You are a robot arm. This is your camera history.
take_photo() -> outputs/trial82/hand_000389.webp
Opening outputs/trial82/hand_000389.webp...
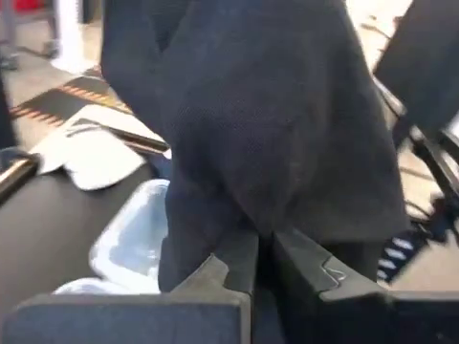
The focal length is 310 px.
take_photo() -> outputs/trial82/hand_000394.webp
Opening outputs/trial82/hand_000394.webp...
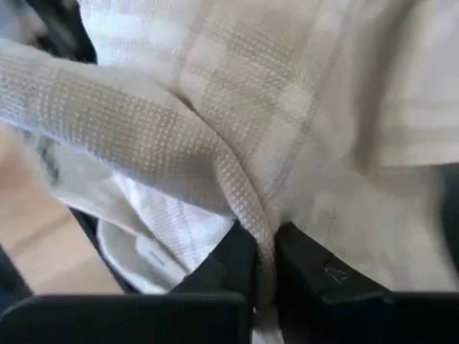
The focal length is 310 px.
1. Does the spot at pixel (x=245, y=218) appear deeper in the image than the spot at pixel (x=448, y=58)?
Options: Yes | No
No
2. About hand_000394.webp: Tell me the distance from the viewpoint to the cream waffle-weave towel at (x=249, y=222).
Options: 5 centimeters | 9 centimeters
9 centimeters
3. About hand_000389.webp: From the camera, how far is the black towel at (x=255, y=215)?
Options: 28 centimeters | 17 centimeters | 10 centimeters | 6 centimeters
10 centimeters
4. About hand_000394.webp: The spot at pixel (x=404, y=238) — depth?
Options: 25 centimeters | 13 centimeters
13 centimeters
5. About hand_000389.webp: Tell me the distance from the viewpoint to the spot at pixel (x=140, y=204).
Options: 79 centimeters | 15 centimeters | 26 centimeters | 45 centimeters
45 centimeters
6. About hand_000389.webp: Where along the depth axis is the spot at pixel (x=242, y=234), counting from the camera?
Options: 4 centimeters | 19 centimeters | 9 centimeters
9 centimeters
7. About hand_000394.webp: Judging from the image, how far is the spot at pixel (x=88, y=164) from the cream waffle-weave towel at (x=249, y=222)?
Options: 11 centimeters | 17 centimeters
11 centimeters
